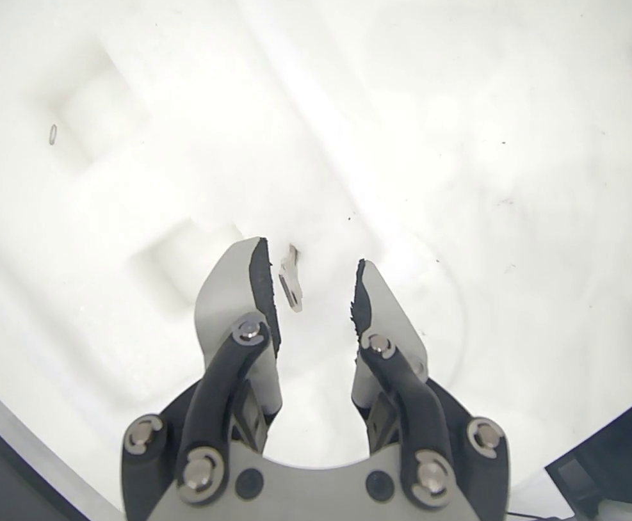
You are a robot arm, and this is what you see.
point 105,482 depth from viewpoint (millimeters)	227
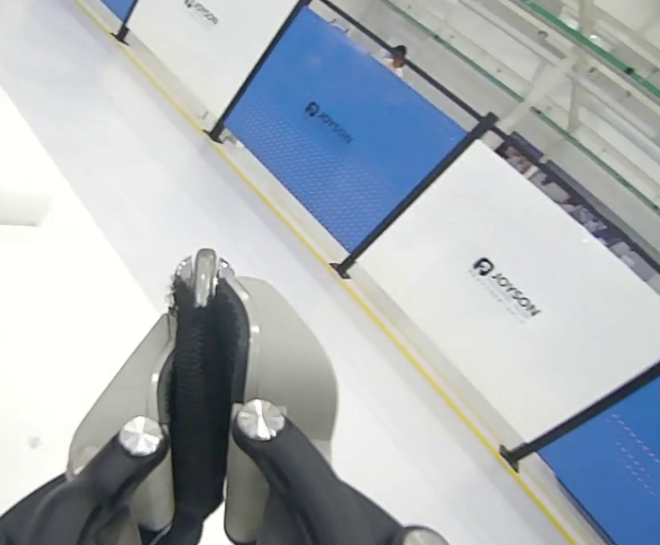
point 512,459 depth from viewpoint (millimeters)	2638
